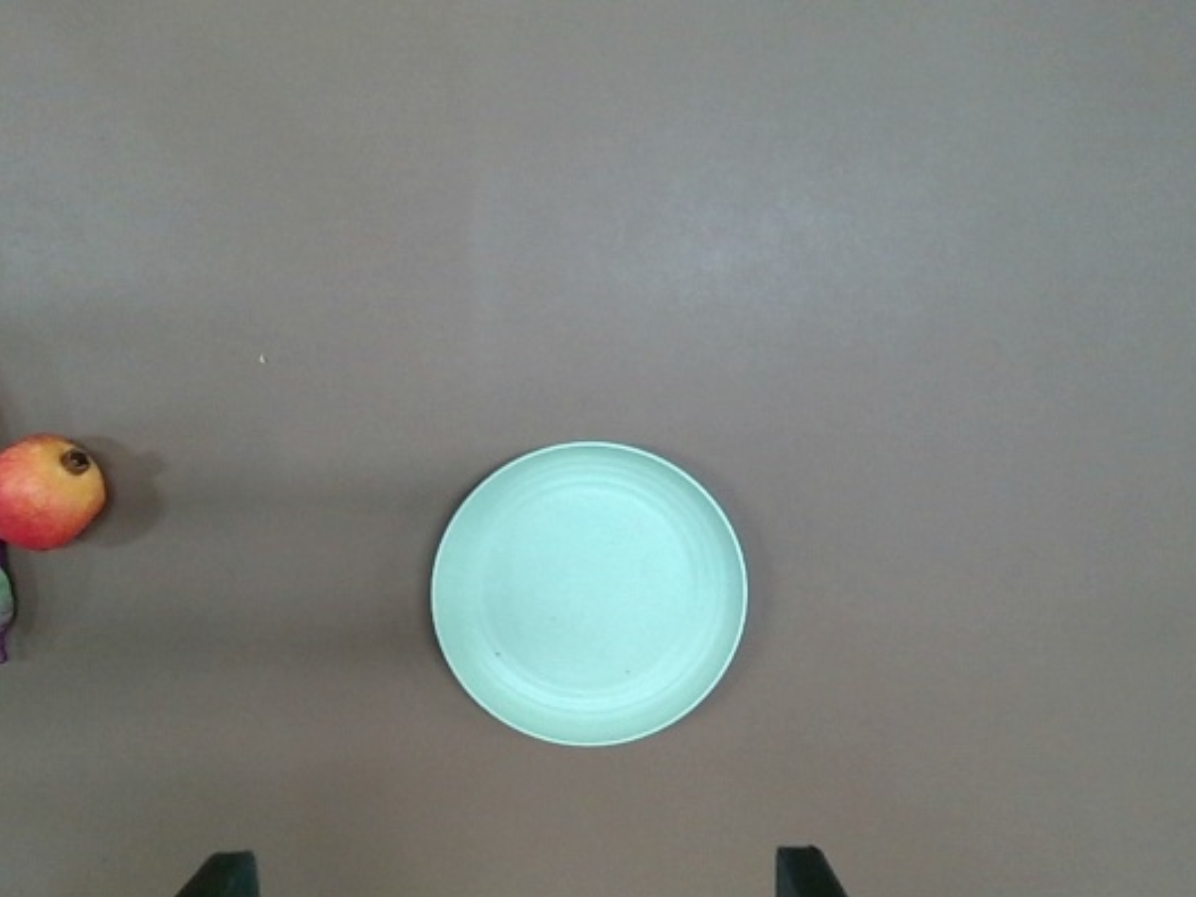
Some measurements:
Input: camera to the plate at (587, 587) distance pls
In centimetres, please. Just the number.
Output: 63.9
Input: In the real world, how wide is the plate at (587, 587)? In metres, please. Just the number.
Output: 0.224
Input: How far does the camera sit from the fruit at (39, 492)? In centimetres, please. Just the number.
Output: 57.2
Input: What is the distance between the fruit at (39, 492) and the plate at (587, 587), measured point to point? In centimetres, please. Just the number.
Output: 37.3
